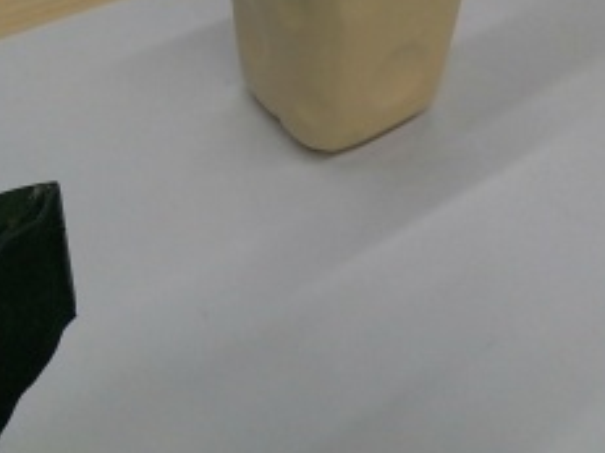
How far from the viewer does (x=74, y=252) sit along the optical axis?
24.4 cm

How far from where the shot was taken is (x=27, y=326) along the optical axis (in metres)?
0.08

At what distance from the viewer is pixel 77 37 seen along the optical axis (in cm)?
33.3

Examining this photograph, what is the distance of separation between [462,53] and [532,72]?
4.0cm

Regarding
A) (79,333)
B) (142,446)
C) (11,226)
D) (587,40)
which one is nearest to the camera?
(11,226)

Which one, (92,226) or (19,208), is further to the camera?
(92,226)

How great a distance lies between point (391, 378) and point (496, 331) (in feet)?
0.15

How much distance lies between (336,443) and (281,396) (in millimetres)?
25

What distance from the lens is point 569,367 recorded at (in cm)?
21.3

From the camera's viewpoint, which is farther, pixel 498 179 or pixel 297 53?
pixel 498 179

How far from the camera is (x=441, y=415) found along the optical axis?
0.20m

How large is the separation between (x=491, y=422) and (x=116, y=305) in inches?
5.84

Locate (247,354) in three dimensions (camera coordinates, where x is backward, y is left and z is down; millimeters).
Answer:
(-217, 21, 48)

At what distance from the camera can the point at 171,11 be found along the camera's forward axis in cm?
34.6

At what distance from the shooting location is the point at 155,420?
203mm

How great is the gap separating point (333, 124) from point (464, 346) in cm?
10.8

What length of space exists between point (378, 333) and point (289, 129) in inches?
4.21

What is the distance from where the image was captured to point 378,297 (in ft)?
0.76

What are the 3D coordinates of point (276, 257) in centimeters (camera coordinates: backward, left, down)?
(-24.1, 1.1, 1.3)

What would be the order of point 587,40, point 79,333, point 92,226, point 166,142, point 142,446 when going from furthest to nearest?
point 587,40 → point 166,142 → point 92,226 → point 79,333 → point 142,446

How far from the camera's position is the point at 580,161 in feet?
0.89

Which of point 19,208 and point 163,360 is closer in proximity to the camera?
point 19,208

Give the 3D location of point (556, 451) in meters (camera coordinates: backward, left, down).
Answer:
(-0.196, -0.087, 0.077)
